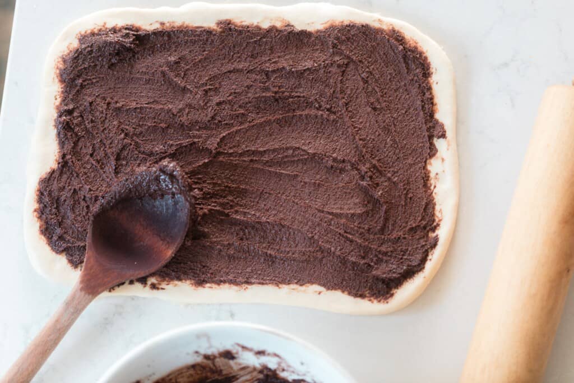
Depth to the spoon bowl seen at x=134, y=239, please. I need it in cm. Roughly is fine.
Depth: 51 cm.
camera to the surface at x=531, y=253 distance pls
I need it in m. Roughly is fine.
0.48 m or so.
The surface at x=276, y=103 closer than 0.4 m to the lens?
no
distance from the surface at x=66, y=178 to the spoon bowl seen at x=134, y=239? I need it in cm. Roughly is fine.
Looks like 7 cm.
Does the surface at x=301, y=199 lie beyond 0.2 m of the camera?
yes
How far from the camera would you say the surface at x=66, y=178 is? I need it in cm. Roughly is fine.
It's 53 cm away.
